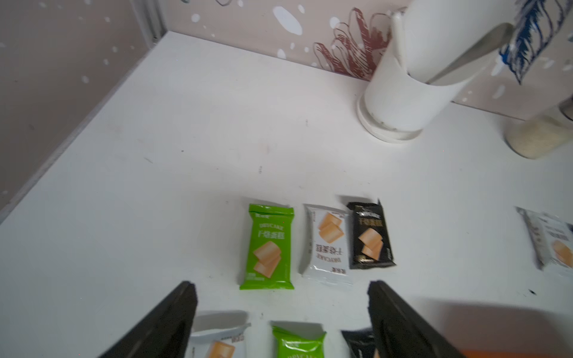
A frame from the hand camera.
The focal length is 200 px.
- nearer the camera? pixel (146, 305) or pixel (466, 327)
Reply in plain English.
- Pixel (146, 305) is closer to the camera.
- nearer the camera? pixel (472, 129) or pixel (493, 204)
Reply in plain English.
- Pixel (493, 204) is closer to the camera.
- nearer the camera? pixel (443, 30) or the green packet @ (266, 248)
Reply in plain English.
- The green packet @ (266, 248) is closer to the camera.
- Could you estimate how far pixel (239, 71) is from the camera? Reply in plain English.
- I'd estimate 14.7 inches.
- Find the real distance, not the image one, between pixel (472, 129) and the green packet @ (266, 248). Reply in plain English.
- approx 17.7 inches
